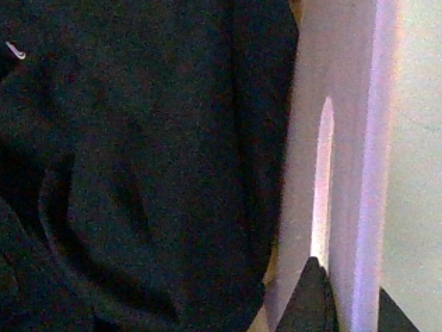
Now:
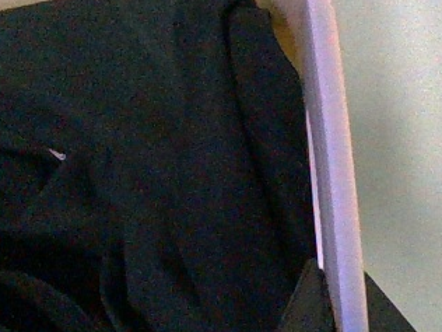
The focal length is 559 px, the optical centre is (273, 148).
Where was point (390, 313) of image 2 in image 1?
on the gripper
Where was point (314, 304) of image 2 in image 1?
on the gripper
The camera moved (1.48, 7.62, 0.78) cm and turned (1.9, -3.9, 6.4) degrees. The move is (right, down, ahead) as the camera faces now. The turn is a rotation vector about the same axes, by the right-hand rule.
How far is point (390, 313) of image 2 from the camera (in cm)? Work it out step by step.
Same point in image 1: it moves with the camera, so can't triangulate
Estimated depth ≈ 8.2 cm
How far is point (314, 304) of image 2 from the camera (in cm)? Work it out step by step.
Same point in image 1: it moves with the camera, so can't triangulate
Estimated depth ≈ 8.4 cm
